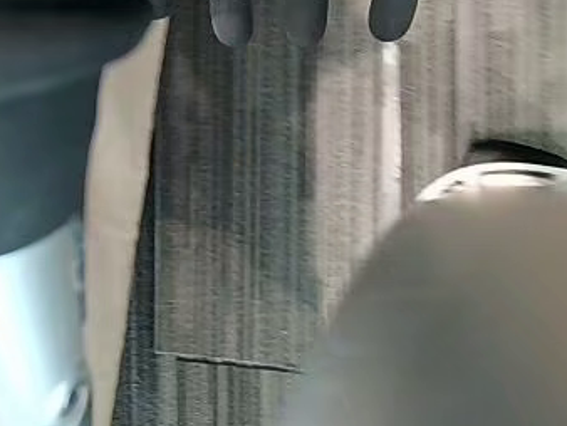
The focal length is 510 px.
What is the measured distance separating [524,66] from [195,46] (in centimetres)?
38.8

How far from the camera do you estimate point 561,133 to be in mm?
532

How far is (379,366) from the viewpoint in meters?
0.148

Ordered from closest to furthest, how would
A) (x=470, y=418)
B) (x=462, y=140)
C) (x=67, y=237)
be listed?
(x=67, y=237) → (x=470, y=418) → (x=462, y=140)

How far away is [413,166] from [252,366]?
1.043 ft

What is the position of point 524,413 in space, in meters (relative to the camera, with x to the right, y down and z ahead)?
(0.062, 0.051, 0.139)

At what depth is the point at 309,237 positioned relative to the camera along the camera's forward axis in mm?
615

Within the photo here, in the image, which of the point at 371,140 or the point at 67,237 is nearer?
the point at 67,237

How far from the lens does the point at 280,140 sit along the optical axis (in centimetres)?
61.2

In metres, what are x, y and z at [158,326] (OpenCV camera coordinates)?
(-0.167, 0.149, 0.689)

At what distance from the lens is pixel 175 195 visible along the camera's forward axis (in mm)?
659

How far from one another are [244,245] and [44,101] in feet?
1.904

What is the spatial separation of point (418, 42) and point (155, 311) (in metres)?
0.475

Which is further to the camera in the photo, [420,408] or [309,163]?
[309,163]

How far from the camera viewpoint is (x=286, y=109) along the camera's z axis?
23.89 inches

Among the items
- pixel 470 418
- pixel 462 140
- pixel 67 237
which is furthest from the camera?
pixel 462 140

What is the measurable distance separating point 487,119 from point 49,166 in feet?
1.802

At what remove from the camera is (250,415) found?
0.666 meters

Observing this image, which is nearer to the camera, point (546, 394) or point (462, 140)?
point (546, 394)

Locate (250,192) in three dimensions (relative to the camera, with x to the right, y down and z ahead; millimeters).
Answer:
(-41, -27, 630)

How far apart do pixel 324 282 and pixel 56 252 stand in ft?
1.783

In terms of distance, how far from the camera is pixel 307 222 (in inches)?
24.17

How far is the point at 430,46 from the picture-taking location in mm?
557
